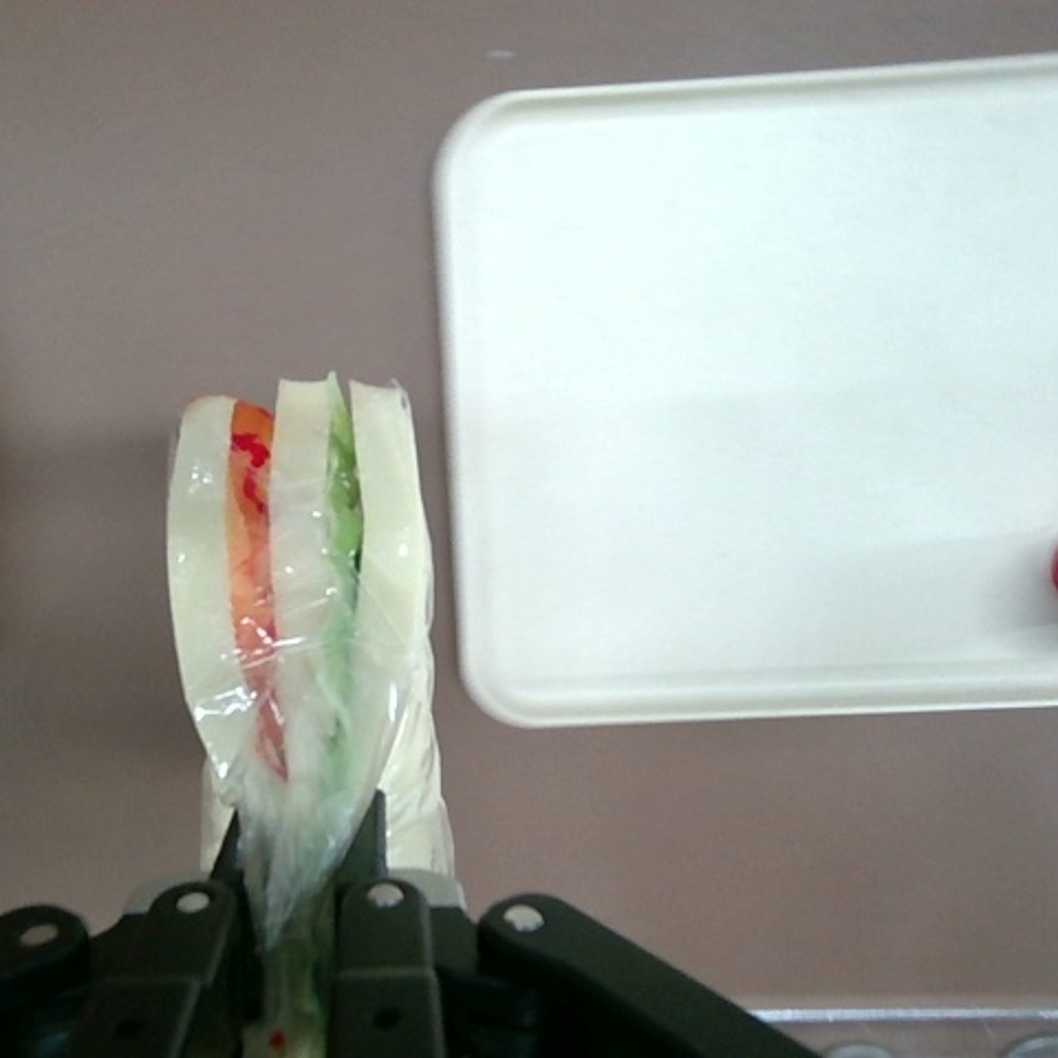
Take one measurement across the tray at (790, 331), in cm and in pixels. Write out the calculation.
Physical size: about 27.4 cm
Edges: (780, 76), (807, 713)
Apparent size = sqrt((807 - 780)^2 + (713 - 76)^2) = 638 px
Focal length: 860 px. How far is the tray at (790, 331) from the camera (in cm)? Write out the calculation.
Distance from the camera = focal length * physical size / apparent size = 860 * 27.4 / 638 = 36.9 cm
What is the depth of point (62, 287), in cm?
36.4
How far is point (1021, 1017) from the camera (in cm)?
44.2
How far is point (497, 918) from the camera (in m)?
0.111
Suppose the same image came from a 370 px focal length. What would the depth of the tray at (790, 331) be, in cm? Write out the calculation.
Distance from the camera = focal length * physical size / apparent size = 370 * 27.4 / 638 = 15.9 cm
